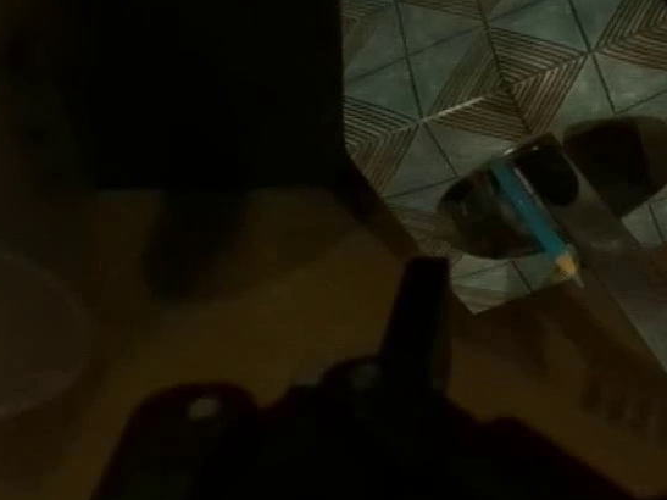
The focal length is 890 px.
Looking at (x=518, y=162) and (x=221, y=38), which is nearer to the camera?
(x=518, y=162)

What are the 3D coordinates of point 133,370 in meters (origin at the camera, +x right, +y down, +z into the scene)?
(-0.087, 0.054, 0.436)

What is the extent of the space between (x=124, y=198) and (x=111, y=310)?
0.067m

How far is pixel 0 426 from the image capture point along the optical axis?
427 millimetres

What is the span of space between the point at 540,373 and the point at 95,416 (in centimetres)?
20.2

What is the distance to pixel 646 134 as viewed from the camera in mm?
289

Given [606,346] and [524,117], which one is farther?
[606,346]

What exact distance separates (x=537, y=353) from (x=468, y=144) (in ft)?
0.620

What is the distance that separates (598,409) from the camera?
16.57 inches

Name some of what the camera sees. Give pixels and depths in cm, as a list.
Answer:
- patterned tissue box [512,17]: 27.9 cm

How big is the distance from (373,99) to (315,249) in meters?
0.192

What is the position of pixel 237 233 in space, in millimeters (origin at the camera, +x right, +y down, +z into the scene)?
(-48, -9, 480)

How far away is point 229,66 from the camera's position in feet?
1.394

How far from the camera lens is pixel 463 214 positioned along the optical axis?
30.6cm

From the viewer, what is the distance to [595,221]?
271 mm

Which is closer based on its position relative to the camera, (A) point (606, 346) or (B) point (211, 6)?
(B) point (211, 6)

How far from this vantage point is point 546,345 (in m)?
0.441

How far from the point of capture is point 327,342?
0.439 metres
